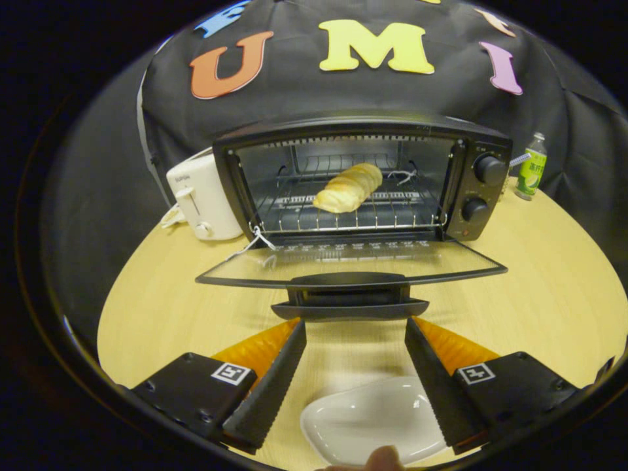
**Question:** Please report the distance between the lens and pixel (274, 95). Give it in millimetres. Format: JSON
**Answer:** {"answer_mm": 489}

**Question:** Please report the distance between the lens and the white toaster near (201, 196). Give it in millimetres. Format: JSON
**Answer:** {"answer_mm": 292}

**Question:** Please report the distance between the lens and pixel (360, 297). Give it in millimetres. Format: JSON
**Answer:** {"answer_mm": 144}

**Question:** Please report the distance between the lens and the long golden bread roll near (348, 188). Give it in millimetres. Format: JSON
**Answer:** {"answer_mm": 221}

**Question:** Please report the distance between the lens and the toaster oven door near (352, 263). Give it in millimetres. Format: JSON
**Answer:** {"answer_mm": 271}

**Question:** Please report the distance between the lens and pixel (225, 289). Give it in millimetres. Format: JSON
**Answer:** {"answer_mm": 270}

